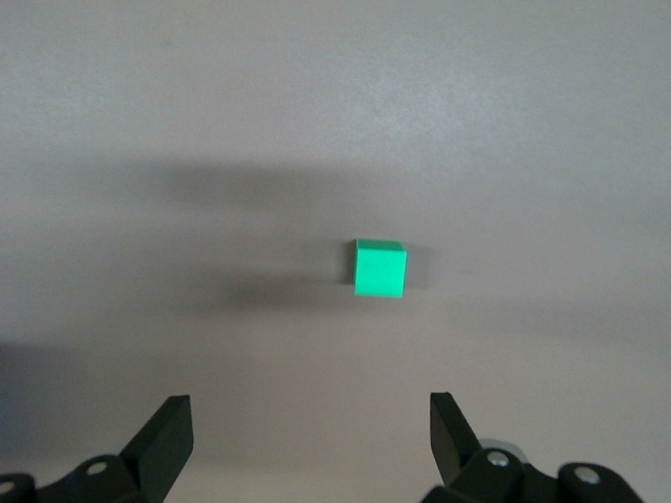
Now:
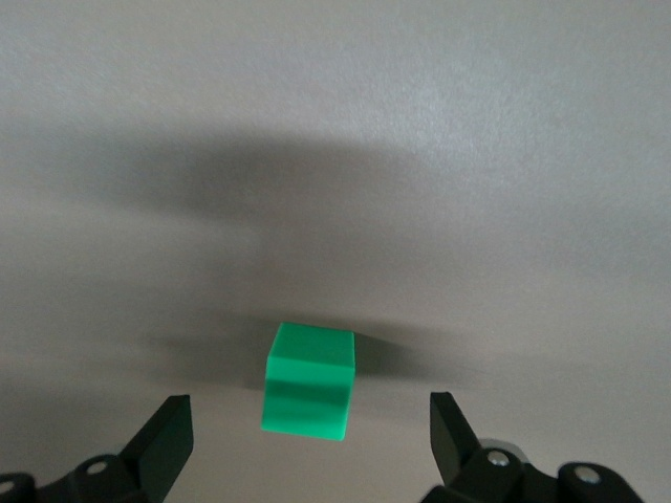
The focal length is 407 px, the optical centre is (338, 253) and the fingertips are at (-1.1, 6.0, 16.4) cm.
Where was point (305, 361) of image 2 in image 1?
[381, 250]
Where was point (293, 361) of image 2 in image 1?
[371, 250]
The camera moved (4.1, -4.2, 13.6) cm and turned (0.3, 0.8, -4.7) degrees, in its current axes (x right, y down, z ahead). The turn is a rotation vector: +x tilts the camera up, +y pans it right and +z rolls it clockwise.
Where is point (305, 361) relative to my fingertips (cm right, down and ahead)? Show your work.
Match in image 1: (381, 250)
Lens distortion: small
Without the rotation = (381, 250) rotated by (-0.3, -0.8, 4.7) degrees = (375, 255)
Disparity in y = 255 - 361 = -106 px
Pixels from centre = 255 - 253 = 2 px
Depth = (focal length * move down - pixels from centre * move ahead) / disparity = (407 * (-4.2) - 2 * 13.6) / (-106) = (-1709.4 - 27.2) / (-106) = -1736.6 / (-106) = 16.4 cm
Right of the camera = (x - centre x) * depth / focal length = (305 - 338) * 16.4 / 407 = -1.3 cm
Down from the camera = (y - centre y) * depth / focal length = (361 - 253) * 16.4 / 407 = 4.4 cm
Offset = (right, down, depth) - fingertips = (-1.3, 4.4, 16.4) - (-1.1, 6.0, 16.4) = (-0.2, -1.6, 0.0) cm
Is that point where the fingertips would close? maybe
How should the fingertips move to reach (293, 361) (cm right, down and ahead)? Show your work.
Match in image 1: (371, 250)
Lens distortion: small
Without the rotation = (371, 250) rotated by (-0.3, -0.8, 4.7) degrees = (365, 255)
Disparity in y = 255 - 361 = -106 px
Pixels from centre = 255 - 253 = 2 px
Depth = (focal length * move down - pixels from centre * move ahead) / disparity = (407 * (-4.2) - 2 * 13.6) / (-106) = (-1709.4 - 27.2) / (-106) = -1736.6 / (-106) = 16.4 cm
Right of the camera = (x - centre x) * depth / focal length = (293 - 338) * 16.4 / 407 = -1.8 cm
Down from the camera = (y - centre y) * depth / focal length = (361 - 253) * 16.4 / 407 = 4.4 cm
Offset = (right, down, depth) - fingertips = (-1.8, 4.4, 16.4) - (-1.1, 6.0, 16.4) = (-0.7, -1.6, 0.0) cm
Is that point where the fingertips would close? maybe
